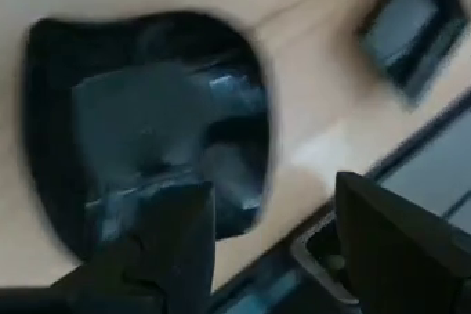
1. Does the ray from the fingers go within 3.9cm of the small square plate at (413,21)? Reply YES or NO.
NO
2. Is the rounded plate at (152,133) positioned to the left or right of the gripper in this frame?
Left.
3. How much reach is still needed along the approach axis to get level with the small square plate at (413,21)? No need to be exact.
12cm or so.
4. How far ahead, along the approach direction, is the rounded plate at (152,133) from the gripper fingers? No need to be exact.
3cm ahead.
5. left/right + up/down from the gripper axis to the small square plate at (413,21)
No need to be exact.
It's 8cm right and 2cm up in the gripper's frame.
